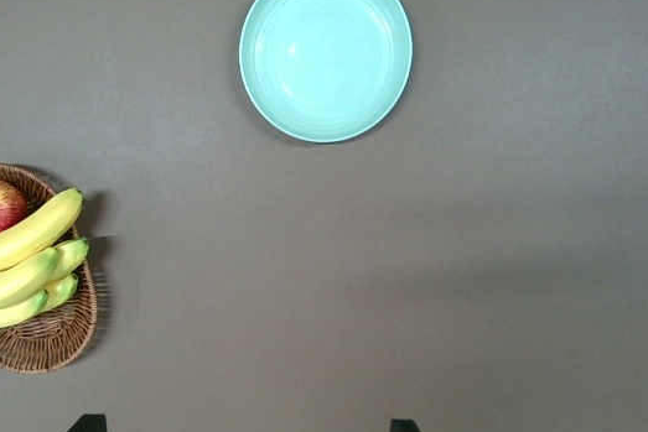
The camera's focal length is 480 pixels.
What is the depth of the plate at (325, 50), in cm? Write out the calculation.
True span ≈ 20.0 cm
Opposite edges: (239, 53), (413, 53)
Span in pixels = 413 − 239 = 174 px
Depth = focal length × true span ÷ span in pixels = 480 × 20.0 ÷ 174 = 55.2 cm
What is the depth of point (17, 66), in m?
0.59
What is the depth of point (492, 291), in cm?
62.6
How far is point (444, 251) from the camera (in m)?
0.62
